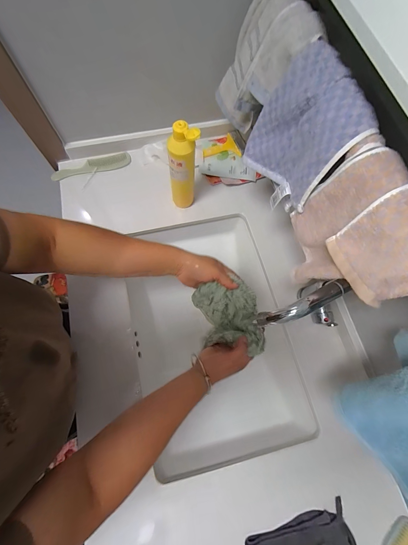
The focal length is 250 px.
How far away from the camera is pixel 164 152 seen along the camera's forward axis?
0.668 meters

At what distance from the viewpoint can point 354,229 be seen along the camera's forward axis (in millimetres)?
297

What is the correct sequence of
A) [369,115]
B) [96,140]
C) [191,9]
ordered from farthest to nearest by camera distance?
[96,140], [191,9], [369,115]

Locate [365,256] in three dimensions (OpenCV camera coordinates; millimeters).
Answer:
(183, -18, 283)

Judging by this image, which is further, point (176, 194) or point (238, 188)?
point (238, 188)

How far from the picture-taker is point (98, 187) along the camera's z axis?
657mm

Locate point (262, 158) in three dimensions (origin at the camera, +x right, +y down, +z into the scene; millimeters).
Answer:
(103, -202, 432)

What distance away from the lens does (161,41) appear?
0.511 m

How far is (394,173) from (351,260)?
10.3cm

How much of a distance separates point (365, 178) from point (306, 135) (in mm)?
117

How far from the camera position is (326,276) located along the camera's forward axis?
0.328 m

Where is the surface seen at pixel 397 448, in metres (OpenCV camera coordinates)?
(0.226, 0.206, 0.303)

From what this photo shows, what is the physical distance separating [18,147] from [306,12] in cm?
63.9

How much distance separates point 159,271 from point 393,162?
1.135 feet

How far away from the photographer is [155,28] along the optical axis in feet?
1.576

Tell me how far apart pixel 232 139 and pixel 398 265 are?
61.5 centimetres

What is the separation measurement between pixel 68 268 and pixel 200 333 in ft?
1.230

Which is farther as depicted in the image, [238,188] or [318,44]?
[238,188]

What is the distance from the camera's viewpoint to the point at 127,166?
66.9 cm

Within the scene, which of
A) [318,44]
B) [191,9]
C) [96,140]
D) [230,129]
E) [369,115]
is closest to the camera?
[369,115]

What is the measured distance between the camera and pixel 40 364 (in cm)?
31.4

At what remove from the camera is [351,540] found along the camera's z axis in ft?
1.493

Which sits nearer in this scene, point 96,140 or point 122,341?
point 122,341
